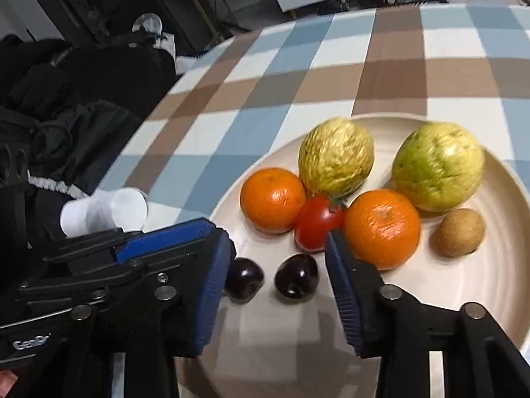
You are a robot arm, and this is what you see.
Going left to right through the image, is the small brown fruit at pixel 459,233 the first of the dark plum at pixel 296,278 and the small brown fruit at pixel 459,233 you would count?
no

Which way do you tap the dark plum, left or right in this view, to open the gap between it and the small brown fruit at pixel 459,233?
left

